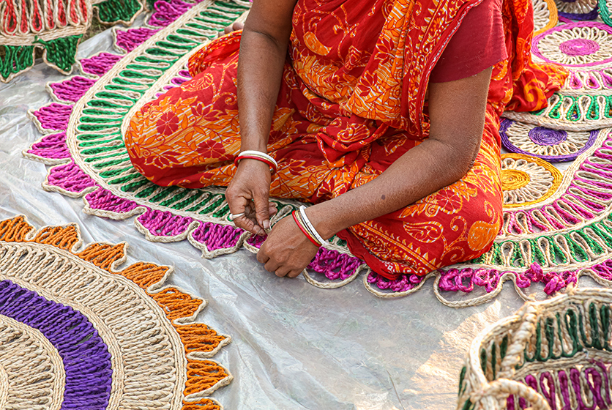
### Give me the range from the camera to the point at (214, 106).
5.0 ft

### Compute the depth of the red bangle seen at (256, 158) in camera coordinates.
4.6 ft

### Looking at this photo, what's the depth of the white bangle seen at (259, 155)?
4.6 ft

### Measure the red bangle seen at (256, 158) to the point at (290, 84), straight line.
0.7 ft

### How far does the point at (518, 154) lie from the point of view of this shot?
5.4 ft

